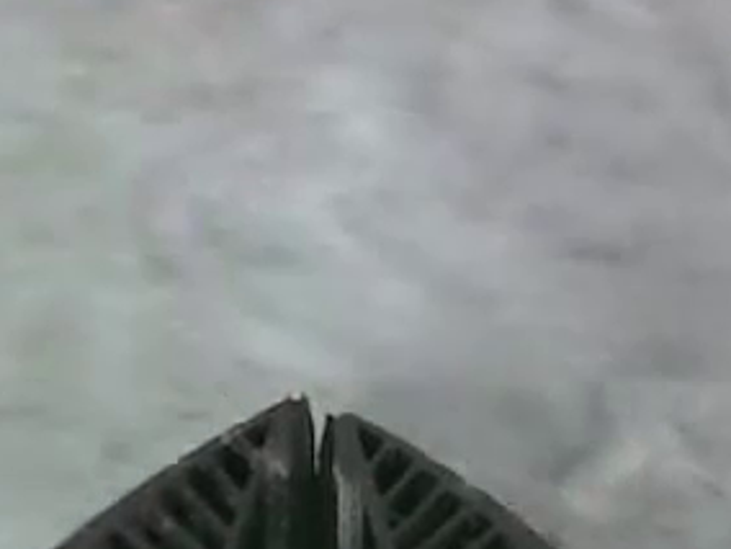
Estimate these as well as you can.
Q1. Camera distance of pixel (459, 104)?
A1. Depth: 178 millimeters.

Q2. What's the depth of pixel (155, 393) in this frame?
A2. Maybe 160 millimeters.

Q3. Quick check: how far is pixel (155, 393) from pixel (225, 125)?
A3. About 39 millimeters apart.

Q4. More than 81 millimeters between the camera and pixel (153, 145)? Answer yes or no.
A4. Yes.

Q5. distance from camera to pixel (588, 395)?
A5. I'd say 176 millimeters.

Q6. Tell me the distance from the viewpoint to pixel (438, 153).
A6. 176 millimeters, roughly.

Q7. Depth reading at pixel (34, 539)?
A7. Around 153 millimeters.

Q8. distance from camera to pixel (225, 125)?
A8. I'd estimate 168 millimeters.

